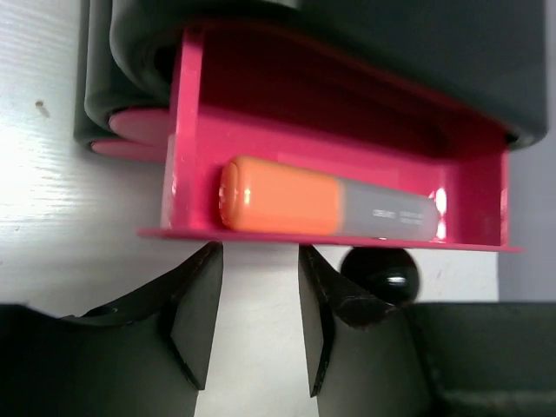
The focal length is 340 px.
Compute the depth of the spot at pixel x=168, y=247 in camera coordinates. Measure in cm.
Depth: 23.8 cm.
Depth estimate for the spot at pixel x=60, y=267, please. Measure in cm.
That's 20.0 cm.
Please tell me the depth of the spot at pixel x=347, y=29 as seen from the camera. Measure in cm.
Maybe 8.3 cm.
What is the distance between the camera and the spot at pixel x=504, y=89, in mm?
131 mm from the camera.
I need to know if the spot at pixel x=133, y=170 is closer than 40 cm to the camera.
yes
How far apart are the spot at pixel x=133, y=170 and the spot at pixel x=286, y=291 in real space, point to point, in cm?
It's about 15.7 cm.
